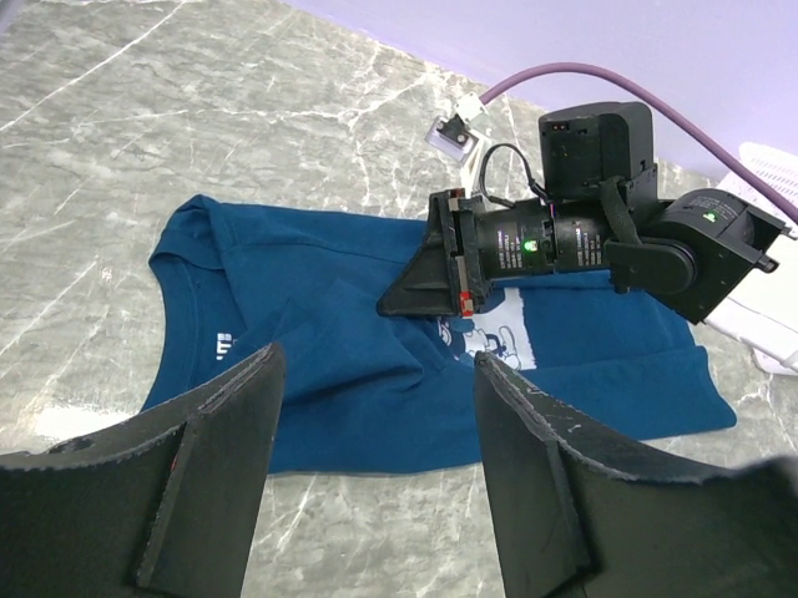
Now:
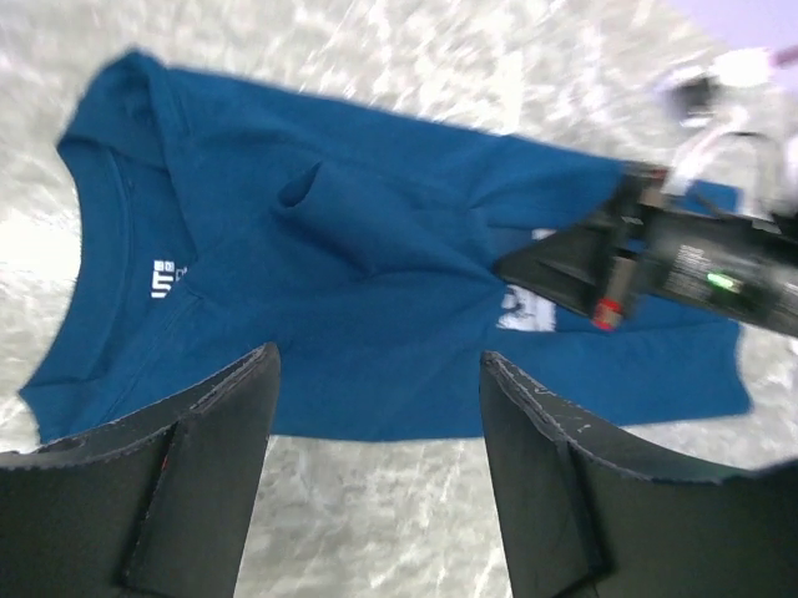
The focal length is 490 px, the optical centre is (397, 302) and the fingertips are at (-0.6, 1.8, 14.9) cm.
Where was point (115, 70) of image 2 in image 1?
[185, 209]
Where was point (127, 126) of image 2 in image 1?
[194, 244]
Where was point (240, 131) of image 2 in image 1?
[271, 238]
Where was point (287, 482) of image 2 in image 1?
[332, 503]
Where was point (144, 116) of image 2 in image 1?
[205, 237]
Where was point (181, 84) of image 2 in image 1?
[230, 212]
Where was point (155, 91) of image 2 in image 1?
[213, 218]
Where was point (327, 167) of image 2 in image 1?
[335, 258]
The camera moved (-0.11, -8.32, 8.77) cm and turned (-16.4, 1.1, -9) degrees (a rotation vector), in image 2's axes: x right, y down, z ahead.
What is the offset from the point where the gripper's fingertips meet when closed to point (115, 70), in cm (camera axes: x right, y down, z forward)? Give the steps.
In image 1: (185, 209)
Lens distortion: small
Without the rotation = (185, 209) rotated by (16.4, -1.1, 9) degrees = (180, 11)
Shift in x = 180 − 115 = 65 px
Pixels from centre = 180 − 397 = -217 px
Depth = (focal length × move right − pixels from centre × move ahead) ÷ shift = (490 × (-0.11) − (-217) × 8.77) ÷ 65 = (-53.9 − (-1903.09)) ÷ 65 = 1849.19 ÷ 65 = 28.4 cm
Right of the camera ≈ -16.6 cm
Down from the camera ≈ -13.7 cm
Offset = (right, down, depth) − fingertips = (-16.6, -13.7, 28.4) − (-0.6, 1.8, 14.9) = (-16.0, -15.5, 13.5) cm
Between the fingers? no
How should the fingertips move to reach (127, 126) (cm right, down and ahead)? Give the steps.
In image 1: (194, 244)
Lens distortion: small
Without the rotation = (194, 244) rotated by (16.4, -1.1, 9) degrees = (188, 55)
Shift in y = 55 − 126 = -71 px
Pixels from centre = 55 − 302 = -247 px
Depth = (focal length × move down − pixels from centre × move ahead) ÷ shift = (490 × (-8.32) − (-247) × 8.77) ÷ (-71) = (-4076.8 − (-2166.19)) ÷ (-71) = -1910.61 ÷ (-71) = 26.9 cm
Right of the camera ≈ -15.0 cm
Down from the camera ≈ -9.8 cm
Offset = (right, down, depth) − fingertips = (-15.0, -9.8, 26.9) − (-0.6, 1.8, 14.9) = (-14.4, -11.6, 12.0) cm
Between the fingers? no
